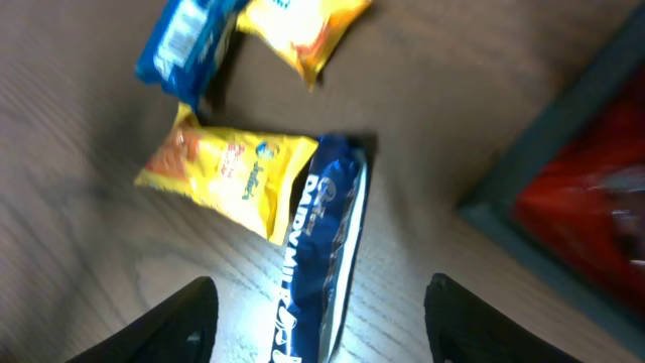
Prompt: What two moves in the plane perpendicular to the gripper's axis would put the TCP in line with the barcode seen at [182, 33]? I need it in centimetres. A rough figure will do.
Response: In the end effector's frame, pointing the fingers straight at the barcode seen at [182, 33] calls for a shift of 8 centimetres to the left and 7 centimetres up.

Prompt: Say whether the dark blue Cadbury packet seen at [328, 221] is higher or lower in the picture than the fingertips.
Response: The dark blue Cadbury packet seen at [328, 221] is higher in the picture.

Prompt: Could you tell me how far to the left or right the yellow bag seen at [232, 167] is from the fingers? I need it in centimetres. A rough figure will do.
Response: For the yellow bag seen at [232, 167]: 5 centimetres to the left.

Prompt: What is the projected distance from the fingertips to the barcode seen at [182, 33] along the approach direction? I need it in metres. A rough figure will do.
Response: I'd say 0.14 metres.

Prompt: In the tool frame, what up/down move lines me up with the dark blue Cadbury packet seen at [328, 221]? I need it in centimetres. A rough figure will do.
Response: The up/down move of the end effector in its own frame that lines it up with the dark blue Cadbury packet seen at [328, 221] is 3 centimetres down.

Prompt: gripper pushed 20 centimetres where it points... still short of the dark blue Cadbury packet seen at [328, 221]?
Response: no

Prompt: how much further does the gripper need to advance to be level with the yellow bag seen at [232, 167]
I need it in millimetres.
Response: It's 107 millimetres.

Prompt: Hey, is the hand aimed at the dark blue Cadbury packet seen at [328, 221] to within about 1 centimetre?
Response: no

